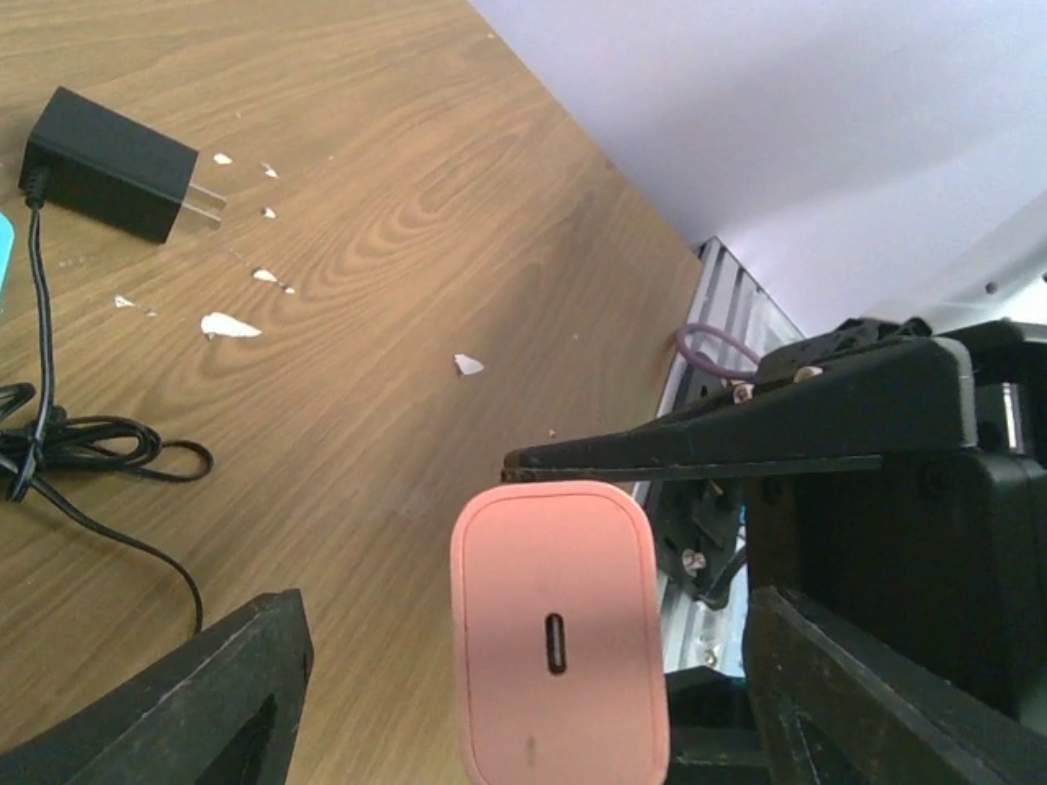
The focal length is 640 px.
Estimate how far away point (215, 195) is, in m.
0.267
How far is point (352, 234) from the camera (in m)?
0.325
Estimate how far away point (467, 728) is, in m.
0.086
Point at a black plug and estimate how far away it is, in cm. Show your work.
Location: (115, 170)
Edges: (105, 221), (149, 128)
Apparent span = sqrt((149 - 105)**2 + (221 - 128)**2) = 103 px
Actual span ~ 3.9 cm
Distance = focal length * actual span / apparent span = 640 * 3.9 / 103 = 24.2 cm
